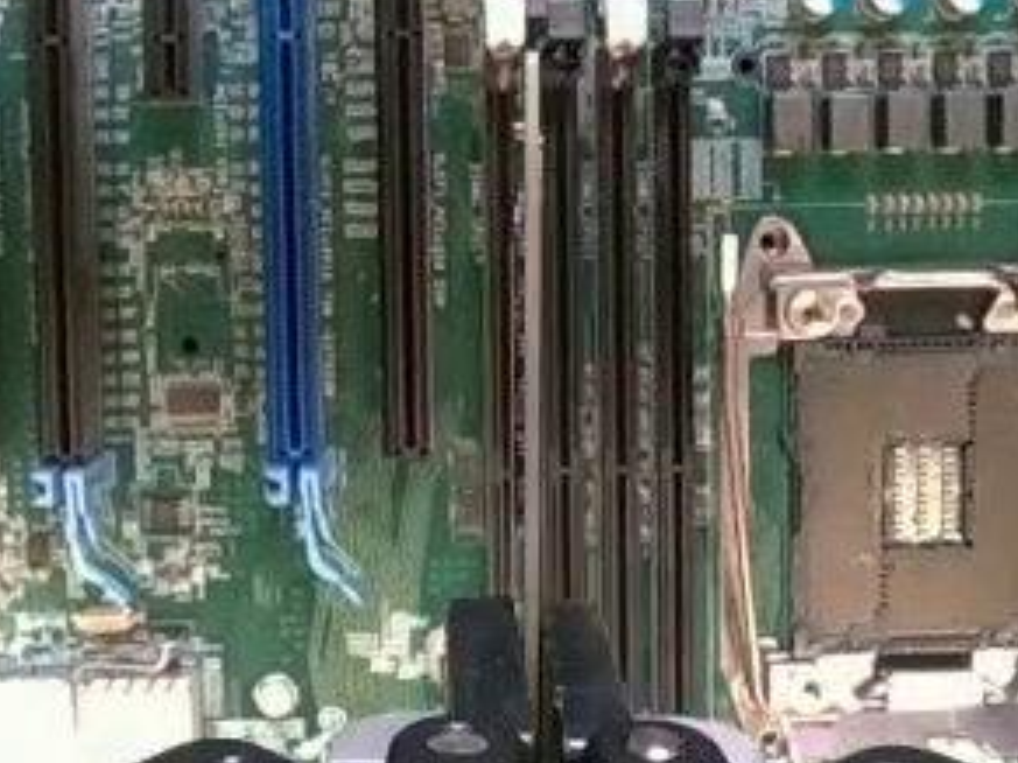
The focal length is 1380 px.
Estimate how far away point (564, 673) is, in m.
0.132
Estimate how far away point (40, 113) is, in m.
0.240
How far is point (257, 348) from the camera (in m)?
0.251
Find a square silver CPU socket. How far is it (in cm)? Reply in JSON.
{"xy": [928, 446], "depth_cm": 25.3}
